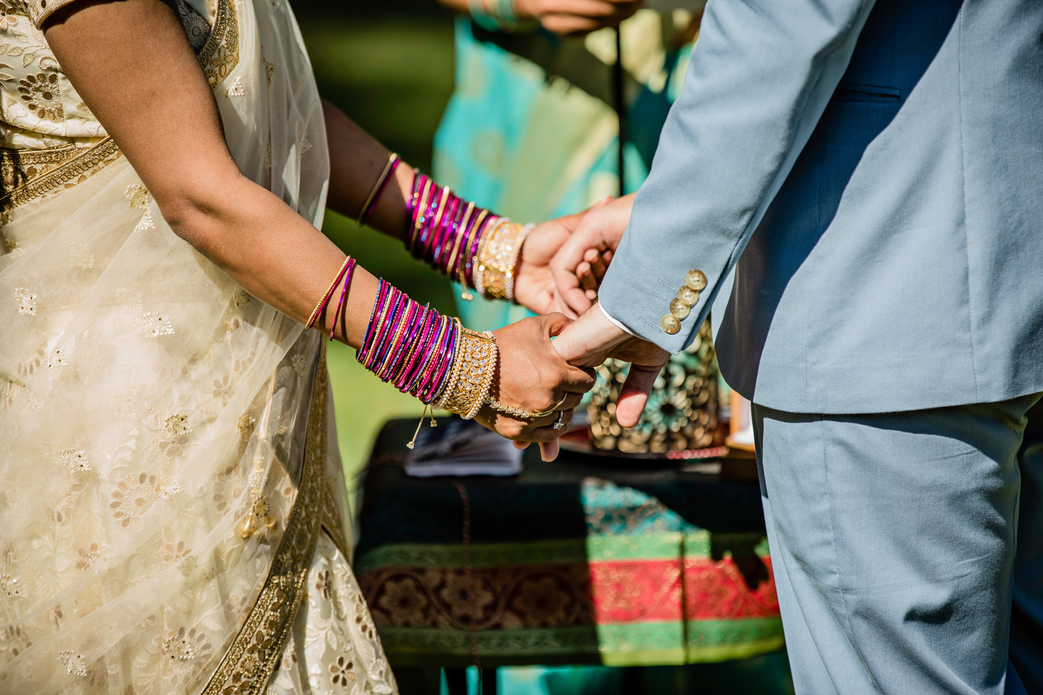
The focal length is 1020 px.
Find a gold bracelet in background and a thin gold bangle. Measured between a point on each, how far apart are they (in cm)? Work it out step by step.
Gold bracelet in background: at (501, 258), depth ~ 92.2 cm
Thin gold bangle: at (464, 259), depth ~ 92.7 cm
Offset across the image ~ 3.4 cm
Depth offset = 92.7 - 92.2 = 0.5 cm
Total distance = sqrt(offset across the image**2 + depth offset**2) = sqrt(3.4**2 + 0.5**2) = 3.4 cm
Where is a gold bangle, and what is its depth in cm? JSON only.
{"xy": [471, 373], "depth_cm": 74.3}
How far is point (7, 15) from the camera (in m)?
0.65
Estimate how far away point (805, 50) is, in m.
0.60
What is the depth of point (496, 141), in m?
1.23
